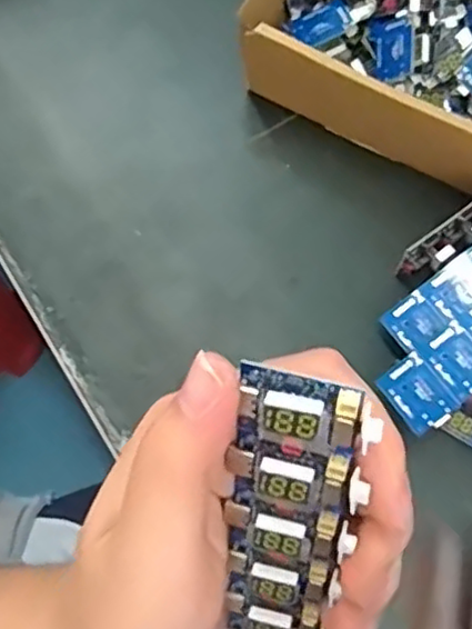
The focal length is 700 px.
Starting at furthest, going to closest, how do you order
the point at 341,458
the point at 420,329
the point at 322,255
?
the point at 322,255 > the point at 420,329 > the point at 341,458

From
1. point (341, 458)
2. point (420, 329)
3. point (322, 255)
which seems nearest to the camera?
point (341, 458)

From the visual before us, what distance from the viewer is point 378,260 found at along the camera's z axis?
1.077 feet

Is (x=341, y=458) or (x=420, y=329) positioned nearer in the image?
(x=341, y=458)

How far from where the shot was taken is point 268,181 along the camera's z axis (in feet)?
1.099

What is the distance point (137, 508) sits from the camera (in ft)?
0.524

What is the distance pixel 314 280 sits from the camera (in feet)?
1.091

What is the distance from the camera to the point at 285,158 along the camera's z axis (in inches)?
13.37

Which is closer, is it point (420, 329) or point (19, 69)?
point (420, 329)

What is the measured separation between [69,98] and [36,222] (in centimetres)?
6.6

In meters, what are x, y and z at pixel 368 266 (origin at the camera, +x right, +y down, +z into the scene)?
(0.063, -0.023, 0.329)

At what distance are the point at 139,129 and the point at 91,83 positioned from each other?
1.44 inches

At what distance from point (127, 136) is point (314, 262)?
10.9 centimetres

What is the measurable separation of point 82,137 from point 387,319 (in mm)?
169

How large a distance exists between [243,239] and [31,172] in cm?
10.5

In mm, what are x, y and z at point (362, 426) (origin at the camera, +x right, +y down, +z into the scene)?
(28, 24, 151)

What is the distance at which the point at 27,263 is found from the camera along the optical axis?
0.325 m

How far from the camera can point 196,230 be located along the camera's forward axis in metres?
0.328

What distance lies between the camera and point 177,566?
164mm

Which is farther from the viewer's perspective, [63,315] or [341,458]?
[63,315]

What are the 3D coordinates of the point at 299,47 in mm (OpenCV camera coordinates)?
(27, -115, 295)

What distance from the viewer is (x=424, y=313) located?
0.298 metres

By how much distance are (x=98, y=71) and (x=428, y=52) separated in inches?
6.36
